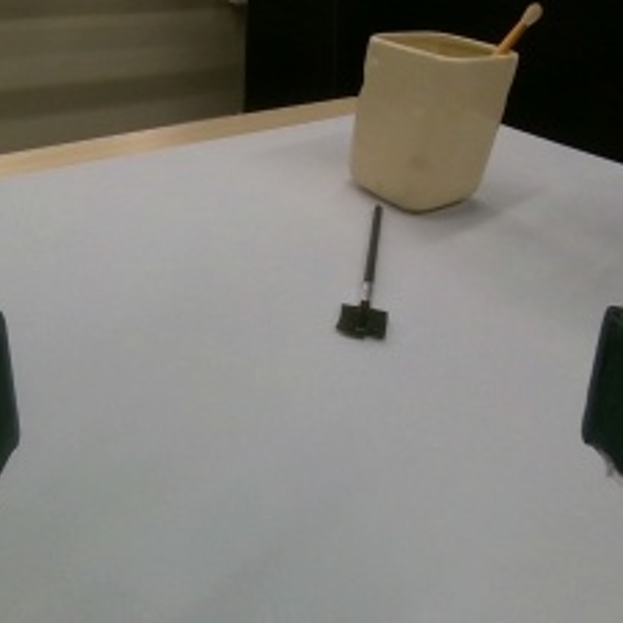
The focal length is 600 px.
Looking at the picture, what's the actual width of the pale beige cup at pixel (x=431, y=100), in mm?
98 mm

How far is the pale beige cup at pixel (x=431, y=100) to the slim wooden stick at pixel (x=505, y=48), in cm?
8.2 cm

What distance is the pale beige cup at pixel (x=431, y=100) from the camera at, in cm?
38.7 cm

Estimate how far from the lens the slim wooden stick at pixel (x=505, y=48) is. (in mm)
415 mm

